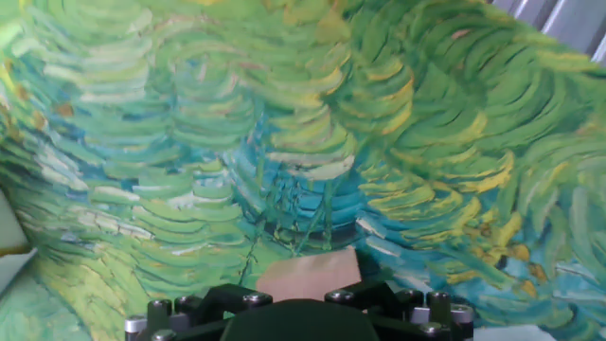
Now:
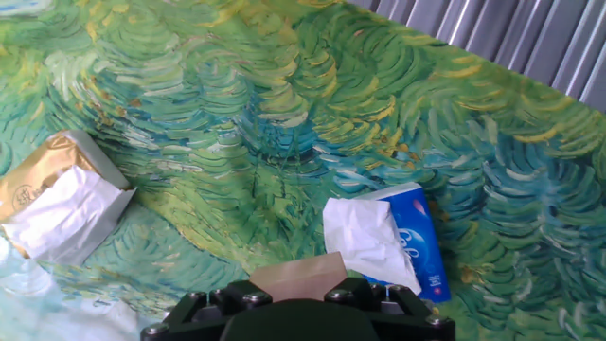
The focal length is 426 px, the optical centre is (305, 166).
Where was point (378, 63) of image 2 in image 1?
[489, 91]
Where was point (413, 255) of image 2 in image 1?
out of view
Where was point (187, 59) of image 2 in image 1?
[160, 51]
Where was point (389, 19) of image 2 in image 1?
[515, 19]
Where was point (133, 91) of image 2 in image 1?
[66, 91]
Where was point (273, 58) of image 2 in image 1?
[303, 63]
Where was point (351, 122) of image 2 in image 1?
[430, 187]
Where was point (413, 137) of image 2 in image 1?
[540, 236]
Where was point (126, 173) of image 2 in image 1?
[26, 223]
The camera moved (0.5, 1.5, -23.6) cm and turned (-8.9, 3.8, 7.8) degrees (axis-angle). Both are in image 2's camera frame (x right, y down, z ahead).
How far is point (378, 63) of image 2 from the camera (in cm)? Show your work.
In image 1: (489, 91)
Lens distortion: small
With the camera's turn undone = (489, 91) rotated by (8.9, -3.8, -7.8) degrees = (447, 0)
Parallax in x = 447 - 378 = 69 px
Pixels from centre = 447 - 305 = 142 px
Depth = (focal length * move right - pixels from centre * move ahead) / parallax = (426 * 0.5 - 142 * (-23.6)) / 69 = (213 - (-3351.2)) / 69 = 3564.2 / 69 = 51.7 cm
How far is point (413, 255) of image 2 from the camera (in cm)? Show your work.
In image 1: out of view, so can't triangulate
Depth by eye ≈ 52.2 cm
